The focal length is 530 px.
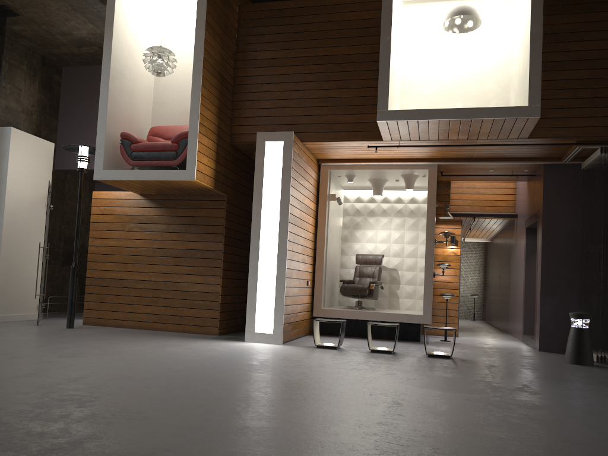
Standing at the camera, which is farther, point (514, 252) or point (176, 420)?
point (514, 252)

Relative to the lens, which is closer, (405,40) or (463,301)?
(405,40)

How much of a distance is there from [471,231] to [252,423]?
39.5 feet

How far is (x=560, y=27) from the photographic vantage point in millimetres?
7339

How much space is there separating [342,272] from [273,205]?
3.55m

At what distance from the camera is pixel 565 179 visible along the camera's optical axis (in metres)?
8.49

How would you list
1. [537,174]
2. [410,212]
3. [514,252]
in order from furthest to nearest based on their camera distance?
[514,252]
[410,212]
[537,174]

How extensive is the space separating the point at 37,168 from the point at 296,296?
5.17m

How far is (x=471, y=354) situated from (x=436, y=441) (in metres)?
4.70

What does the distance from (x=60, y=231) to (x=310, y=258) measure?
5.56m

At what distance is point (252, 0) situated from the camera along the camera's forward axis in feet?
30.0

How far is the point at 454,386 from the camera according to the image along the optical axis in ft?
15.9

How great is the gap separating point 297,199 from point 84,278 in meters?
6.26

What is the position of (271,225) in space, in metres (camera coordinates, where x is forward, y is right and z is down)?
(7.64, -0.48, -0.41)

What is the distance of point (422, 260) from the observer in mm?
10441

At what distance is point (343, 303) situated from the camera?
10751mm

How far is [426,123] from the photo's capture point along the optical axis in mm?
6929

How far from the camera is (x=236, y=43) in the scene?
27.9 feet

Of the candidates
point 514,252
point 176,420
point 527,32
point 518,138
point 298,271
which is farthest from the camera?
point 514,252

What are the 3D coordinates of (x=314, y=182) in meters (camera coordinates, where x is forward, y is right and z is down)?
(9.12, 0.19, -1.24)

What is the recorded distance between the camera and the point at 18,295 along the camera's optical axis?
29.3 ft

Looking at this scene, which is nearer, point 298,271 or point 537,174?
point 298,271

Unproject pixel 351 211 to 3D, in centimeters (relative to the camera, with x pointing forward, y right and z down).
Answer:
(1086, 99, -88)
